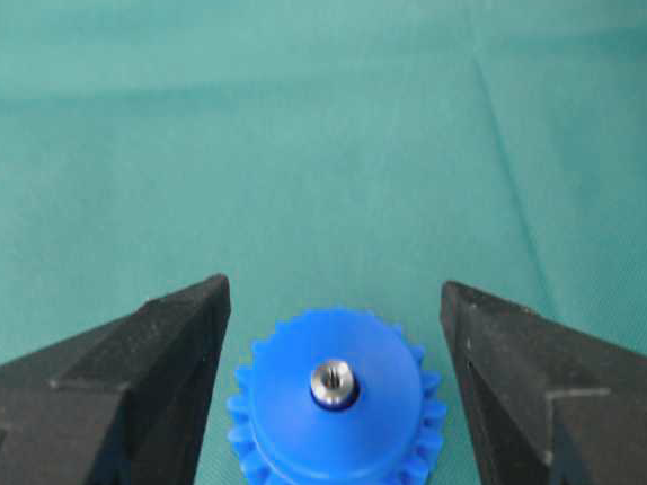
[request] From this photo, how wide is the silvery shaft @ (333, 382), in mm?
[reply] Looks like 13 mm.
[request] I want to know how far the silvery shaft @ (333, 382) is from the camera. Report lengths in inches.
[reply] The depth is 7.9 in.
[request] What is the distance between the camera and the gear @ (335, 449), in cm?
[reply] It's 19.4 cm away.
